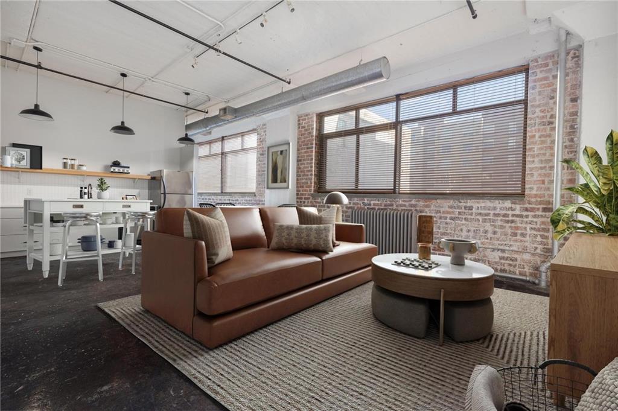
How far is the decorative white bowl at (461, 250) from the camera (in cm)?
240.2
